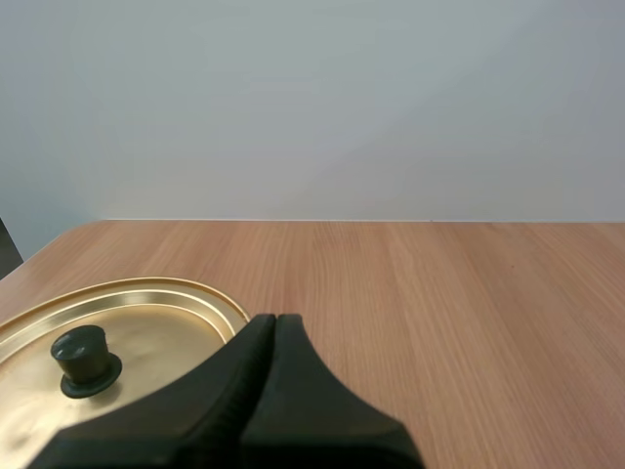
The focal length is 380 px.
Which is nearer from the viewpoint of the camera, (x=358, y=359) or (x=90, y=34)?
(x=358, y=359)

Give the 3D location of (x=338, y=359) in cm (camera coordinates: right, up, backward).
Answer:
(1.5, -9.8, -29.5)

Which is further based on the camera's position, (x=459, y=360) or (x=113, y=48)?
(x=113, y=48)

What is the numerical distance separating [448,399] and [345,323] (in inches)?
4.04

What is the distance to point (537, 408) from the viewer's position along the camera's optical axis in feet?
0.833

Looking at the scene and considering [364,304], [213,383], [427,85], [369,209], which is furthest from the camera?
[369,209]

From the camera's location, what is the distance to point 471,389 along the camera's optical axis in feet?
0.881

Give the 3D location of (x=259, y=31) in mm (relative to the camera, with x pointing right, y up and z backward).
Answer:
(-63, 211, -394)

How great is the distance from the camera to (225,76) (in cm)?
41.7

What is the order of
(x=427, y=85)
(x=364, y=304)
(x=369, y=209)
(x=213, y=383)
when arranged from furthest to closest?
(x=369, y=209) → (x=427, y=85) → (x=364, y=304) → (x=213, y=383)

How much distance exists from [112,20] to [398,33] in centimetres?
29.9

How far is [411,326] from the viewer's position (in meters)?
0.326

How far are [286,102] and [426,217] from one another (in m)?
0.227

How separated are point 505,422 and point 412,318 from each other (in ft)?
0.361

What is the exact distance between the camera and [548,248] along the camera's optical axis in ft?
1.433

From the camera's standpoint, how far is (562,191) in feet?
1.545

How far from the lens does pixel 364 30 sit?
15.43 inches

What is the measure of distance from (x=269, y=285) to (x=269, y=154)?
169mm

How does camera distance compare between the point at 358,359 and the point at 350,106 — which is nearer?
the point at 358,359

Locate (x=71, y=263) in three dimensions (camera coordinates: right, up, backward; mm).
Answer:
(-275, -33, -419)

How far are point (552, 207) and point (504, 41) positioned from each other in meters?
0.216

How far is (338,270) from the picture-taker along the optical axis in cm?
40.4

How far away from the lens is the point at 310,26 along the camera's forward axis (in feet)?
1.283
